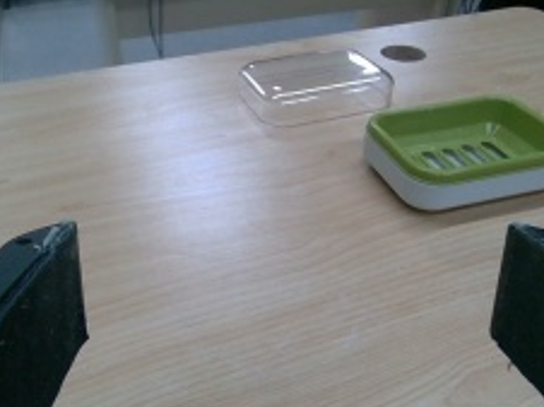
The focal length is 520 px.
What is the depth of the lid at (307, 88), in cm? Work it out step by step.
Actual size ≈ 13.7 cm
Endpoints: (240, 98), (388, 77)
Size in pixels = sqrt((388 - 240)^2 + (98 - 77)^2) = 149 px
Distance from the camera = focal length * actual size / size in pixels = 520 * 13.7 / 149 = 47.8 cm
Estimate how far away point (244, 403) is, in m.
0.250
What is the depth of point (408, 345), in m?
0.273
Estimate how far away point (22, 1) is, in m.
3.180
